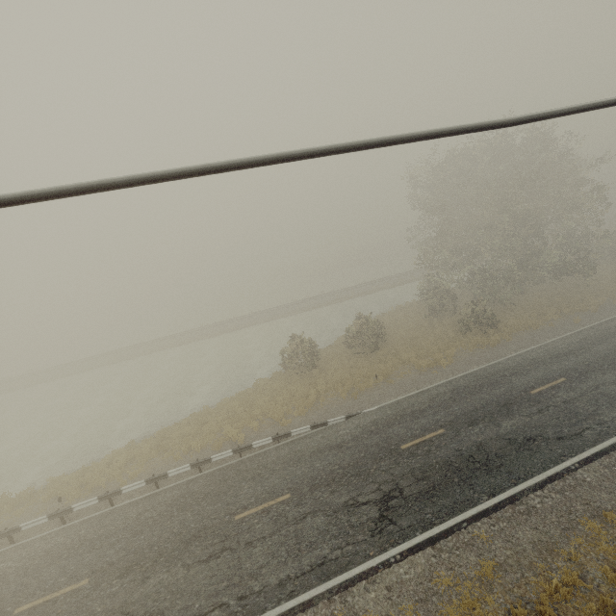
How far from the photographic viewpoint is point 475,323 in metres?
25.0

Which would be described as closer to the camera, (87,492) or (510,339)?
(87,492)

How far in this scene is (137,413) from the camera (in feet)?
81.4

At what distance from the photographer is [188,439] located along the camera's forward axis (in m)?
17.9

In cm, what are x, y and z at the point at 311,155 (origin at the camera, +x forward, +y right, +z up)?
(227, 2, 112)

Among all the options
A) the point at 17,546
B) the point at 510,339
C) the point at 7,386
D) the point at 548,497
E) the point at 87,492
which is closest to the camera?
the point at 548,497

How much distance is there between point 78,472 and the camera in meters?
17.4

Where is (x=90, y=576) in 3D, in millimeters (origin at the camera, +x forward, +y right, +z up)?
(10891, -7674, -9478)

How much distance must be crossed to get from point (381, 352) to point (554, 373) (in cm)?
1039

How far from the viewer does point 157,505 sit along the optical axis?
13.5m

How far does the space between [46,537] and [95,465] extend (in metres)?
4.34

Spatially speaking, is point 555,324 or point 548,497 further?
point 555,324

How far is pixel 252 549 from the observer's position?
10.6 m

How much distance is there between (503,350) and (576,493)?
11516 millimetres

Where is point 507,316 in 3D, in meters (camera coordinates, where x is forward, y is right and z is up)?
(25.19, 16.33, -0.67)

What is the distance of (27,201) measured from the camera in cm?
192

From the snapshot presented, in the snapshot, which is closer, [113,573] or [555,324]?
[113,573]

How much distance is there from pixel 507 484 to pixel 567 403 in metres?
5.96

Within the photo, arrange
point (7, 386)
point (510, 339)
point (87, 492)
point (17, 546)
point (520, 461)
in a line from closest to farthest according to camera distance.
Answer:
point (520, 461) → point (17, 546) → point (87, 492) → point (510, 339) → point (7, 386)
